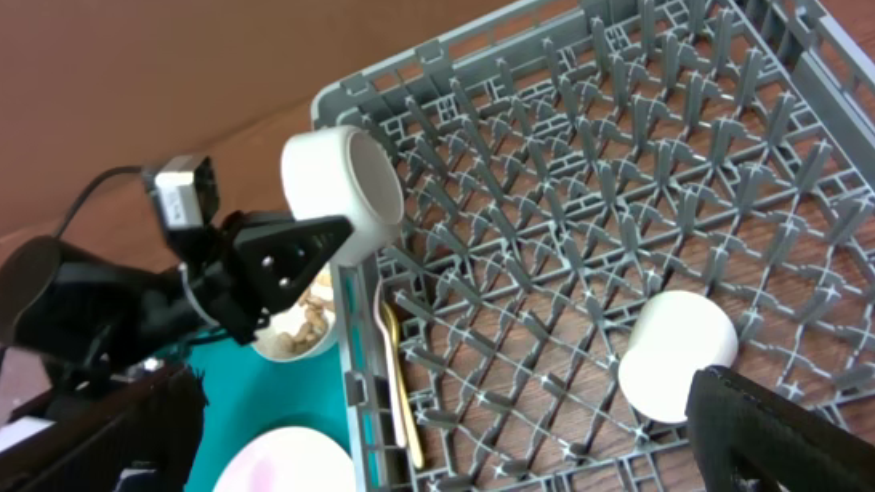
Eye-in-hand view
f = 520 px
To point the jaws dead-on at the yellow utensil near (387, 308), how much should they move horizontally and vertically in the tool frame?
6.0 cm left and 24.4 cm down
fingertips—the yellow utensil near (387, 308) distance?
43.7 cm
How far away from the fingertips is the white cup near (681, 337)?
31.9 cm
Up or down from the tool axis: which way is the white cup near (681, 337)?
down
